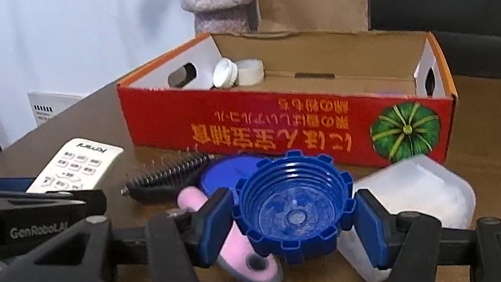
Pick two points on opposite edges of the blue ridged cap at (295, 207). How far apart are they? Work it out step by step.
Physical size ≈ 4.4 cm
Opposite edges: (236, 223), (352, 193)
Size in the image = √((352 − 236)² + (223 − 193)²) = 120 px
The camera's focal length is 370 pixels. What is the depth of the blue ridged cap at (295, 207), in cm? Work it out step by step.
Distance = focal length × physical size / size in the image = 370 × 4.4 / 120 = 13.6 cm
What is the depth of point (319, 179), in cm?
14.7
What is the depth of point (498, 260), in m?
0.07
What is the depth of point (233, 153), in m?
0.35
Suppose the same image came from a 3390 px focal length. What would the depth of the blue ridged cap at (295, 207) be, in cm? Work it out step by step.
Distance = focal length × physical size / size in the image = 3390 × 4.4 / 120 = 124.3 cm
